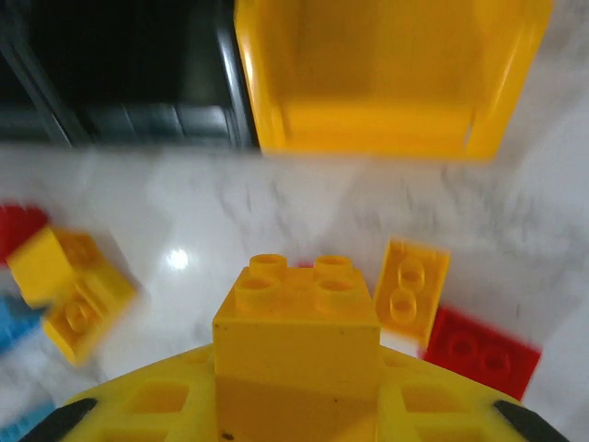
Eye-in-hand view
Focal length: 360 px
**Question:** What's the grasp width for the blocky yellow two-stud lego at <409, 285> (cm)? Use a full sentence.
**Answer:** In reality, the blocky yellow two-stud lego at <409, 285> is 3.1cm wide.

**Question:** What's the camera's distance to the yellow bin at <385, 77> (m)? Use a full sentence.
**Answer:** The depth of the yellow bin at <385, 77> is 0.216m.

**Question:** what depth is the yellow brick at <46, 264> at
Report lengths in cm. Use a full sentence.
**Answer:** The yellow brick at <46, 264> is at a depth of 22.2cm.

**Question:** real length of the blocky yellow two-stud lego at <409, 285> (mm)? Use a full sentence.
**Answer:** The actual length of the blocky yellow two-stud lego at <409, 285> is close to 46mm.

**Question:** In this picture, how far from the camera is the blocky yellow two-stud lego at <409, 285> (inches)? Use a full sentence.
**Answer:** The blocky yellow two-stud lego at <409, 285> sits 7.4in from the camera.

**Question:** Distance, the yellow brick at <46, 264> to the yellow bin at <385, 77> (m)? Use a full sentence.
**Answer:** Going straight from the yellow brick at <46, 264> to the yellow bin at <385, 77> covers 0.237m.

